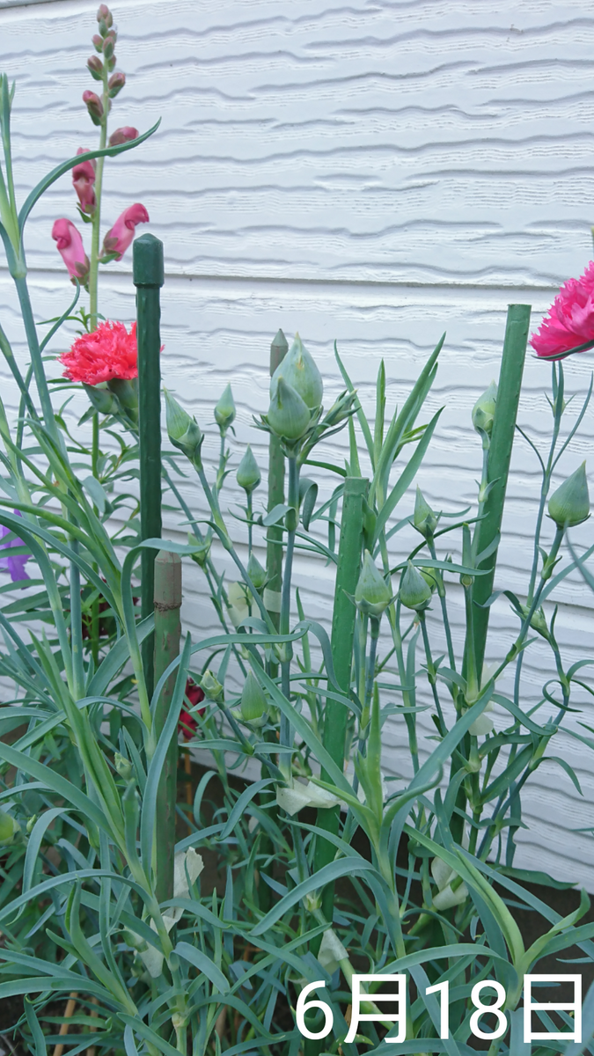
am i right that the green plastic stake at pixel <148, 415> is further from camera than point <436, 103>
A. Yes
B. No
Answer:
B
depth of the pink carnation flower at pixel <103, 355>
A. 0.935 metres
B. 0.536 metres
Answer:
B
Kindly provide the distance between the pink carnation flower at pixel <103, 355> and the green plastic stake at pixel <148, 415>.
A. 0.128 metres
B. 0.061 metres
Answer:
B
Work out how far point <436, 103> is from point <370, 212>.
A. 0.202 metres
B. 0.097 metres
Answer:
B
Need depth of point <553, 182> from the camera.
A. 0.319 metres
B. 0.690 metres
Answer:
B
